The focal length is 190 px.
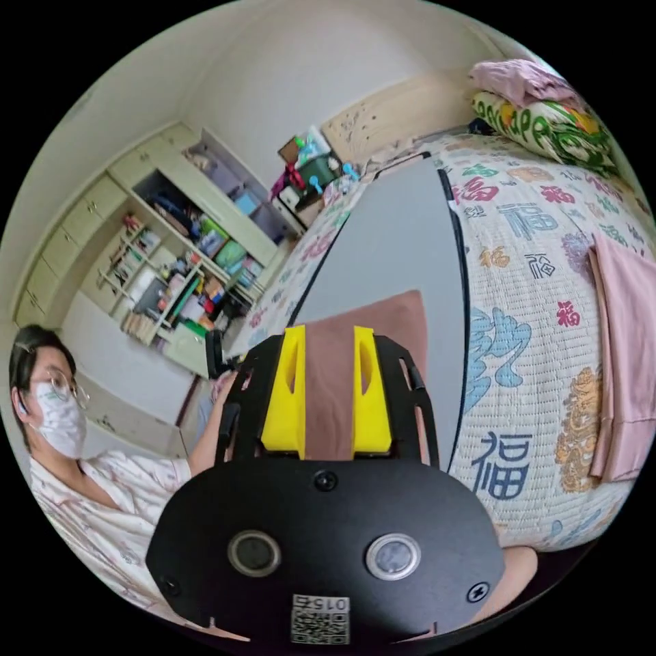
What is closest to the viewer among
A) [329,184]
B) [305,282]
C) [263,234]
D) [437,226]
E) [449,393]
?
[449,393]

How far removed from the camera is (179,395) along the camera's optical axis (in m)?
2.320

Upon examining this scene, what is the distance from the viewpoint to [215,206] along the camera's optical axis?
198.1cm

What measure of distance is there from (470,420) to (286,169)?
2.563m

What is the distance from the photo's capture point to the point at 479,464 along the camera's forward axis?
0.159 m

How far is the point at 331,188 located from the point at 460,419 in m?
1.931

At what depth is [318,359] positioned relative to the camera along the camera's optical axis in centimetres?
41.6

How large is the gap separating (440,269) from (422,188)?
1.682ft

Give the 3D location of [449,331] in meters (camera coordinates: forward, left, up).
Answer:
(0.267, -0.190, 0.004)

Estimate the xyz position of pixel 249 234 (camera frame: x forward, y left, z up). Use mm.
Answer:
(2431, 1136, 1425)

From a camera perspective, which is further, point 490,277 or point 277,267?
point 277,267

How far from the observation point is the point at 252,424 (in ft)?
0.213

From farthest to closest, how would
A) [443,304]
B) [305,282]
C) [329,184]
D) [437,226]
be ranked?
1. [329,184]
2. [305,282]
3. [437,226]
4. [443,304]

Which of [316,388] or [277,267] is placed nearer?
[316,388]

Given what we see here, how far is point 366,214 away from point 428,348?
27.99 inches

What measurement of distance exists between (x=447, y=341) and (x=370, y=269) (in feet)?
0.972

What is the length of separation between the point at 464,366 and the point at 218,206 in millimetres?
3001

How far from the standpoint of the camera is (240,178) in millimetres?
2154

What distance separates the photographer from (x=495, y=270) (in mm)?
273

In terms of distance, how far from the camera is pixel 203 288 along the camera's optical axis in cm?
230.6

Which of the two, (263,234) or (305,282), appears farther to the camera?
(263,234)

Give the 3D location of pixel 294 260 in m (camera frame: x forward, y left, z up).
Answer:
(1.010, 0.187, 0.407)

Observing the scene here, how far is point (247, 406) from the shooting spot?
0.071 m
